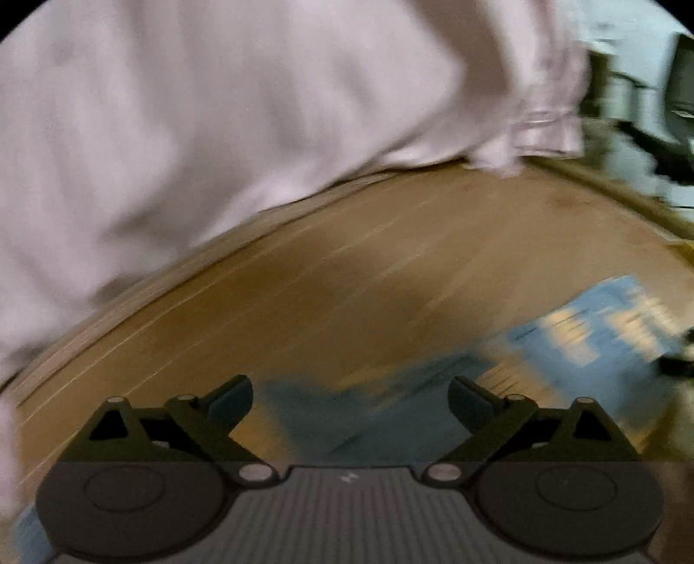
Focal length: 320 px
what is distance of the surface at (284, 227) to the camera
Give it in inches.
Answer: 16.1 inches.
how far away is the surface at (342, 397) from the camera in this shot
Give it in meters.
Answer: 0.224 meters.
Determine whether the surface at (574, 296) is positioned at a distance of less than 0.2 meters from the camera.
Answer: No.
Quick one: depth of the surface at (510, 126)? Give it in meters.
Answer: 0.522 meters.
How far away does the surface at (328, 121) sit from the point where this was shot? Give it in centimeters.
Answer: 40.1 centimeters.
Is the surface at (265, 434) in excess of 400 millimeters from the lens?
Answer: No.
